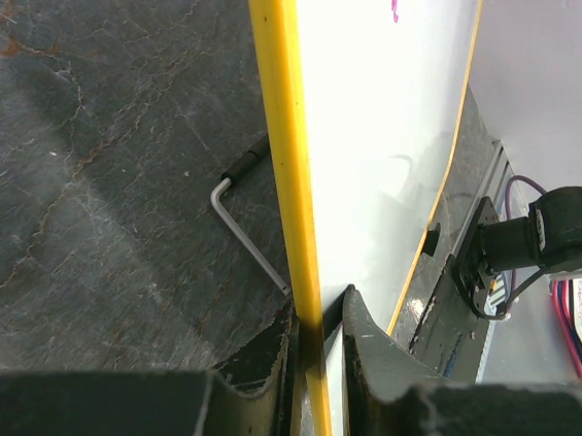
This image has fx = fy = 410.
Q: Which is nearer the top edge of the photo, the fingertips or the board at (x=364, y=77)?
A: The board at (x=364, y=77)
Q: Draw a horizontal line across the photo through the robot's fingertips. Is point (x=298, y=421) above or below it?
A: Below
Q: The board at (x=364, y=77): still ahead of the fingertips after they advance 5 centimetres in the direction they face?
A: No
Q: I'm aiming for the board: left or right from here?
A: right
